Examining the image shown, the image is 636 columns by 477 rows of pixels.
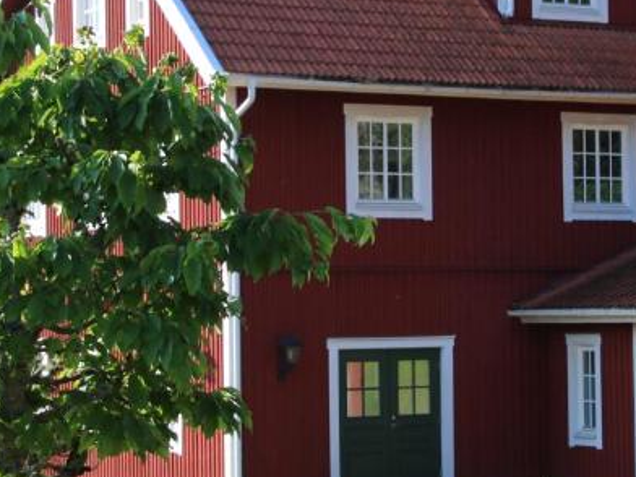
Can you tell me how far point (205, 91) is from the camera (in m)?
13.4

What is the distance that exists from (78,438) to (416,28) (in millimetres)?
12849

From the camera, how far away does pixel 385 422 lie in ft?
76.0

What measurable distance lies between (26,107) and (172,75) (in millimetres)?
928

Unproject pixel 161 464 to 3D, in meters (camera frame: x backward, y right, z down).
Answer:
(-24.36, -1.92, 2.78)

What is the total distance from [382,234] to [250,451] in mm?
3038

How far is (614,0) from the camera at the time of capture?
25221mm

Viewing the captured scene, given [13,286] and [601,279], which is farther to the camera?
[601,279]

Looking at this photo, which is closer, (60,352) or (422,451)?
(60,352)

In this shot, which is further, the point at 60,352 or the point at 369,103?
the point at 369,103

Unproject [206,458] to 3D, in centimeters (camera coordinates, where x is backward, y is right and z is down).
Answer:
(-2299, -129, 256)

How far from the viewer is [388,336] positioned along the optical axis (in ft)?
76.1

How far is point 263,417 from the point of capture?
2240cm

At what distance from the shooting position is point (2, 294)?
1130 cm

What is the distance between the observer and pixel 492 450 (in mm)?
23688

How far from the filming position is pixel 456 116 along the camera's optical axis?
23.6 meters

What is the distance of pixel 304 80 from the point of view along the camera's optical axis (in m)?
22.0

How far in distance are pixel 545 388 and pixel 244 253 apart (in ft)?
42.3

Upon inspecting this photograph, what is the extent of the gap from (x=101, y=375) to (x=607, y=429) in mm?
11997

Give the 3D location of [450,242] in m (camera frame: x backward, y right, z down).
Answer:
(-23.61, 1.59, 0.05)

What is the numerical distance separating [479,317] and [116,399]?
12.4 m
